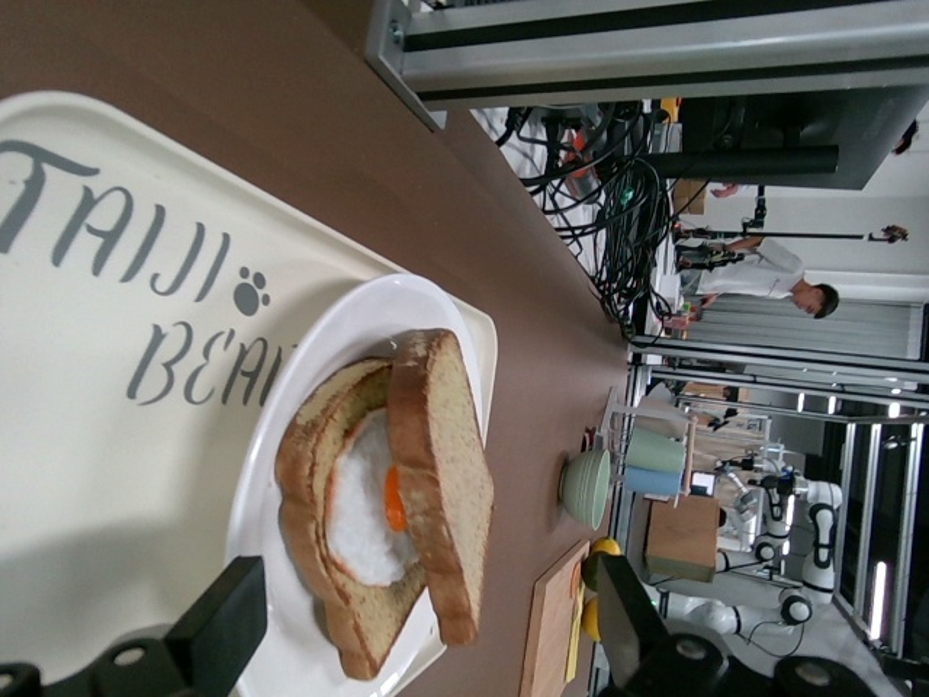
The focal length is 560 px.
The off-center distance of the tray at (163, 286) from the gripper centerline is 9.5cm to the left.
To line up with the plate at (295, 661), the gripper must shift left.
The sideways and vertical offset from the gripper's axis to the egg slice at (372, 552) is 3.7cm to the left and 4.2cm down.
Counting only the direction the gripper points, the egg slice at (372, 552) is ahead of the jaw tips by 10.2cm.
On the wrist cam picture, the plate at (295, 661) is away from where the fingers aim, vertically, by 9.4cm down.
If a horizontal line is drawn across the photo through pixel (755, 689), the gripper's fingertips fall above it.
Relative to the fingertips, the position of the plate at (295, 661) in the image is lower.
